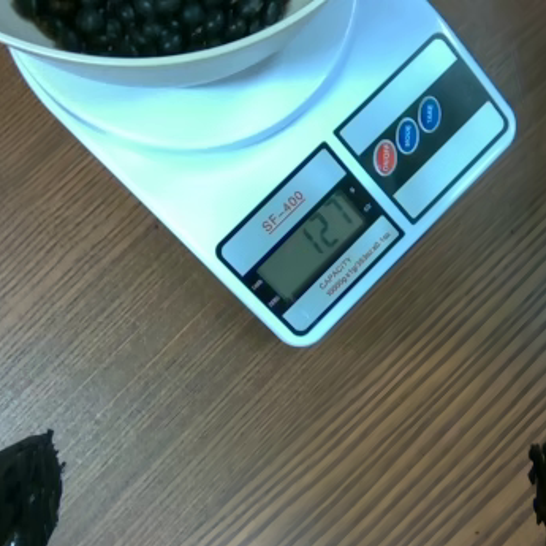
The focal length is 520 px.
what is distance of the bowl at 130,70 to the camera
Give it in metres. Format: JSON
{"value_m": 0.136}
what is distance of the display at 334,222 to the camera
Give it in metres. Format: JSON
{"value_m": 0.228}
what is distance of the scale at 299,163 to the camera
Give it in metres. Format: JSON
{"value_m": 0.221}
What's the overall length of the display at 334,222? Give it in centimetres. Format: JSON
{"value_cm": 5.2}
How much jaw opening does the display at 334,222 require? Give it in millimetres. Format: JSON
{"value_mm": 20}
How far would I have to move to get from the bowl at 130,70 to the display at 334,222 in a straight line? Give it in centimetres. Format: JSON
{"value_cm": 11.3}
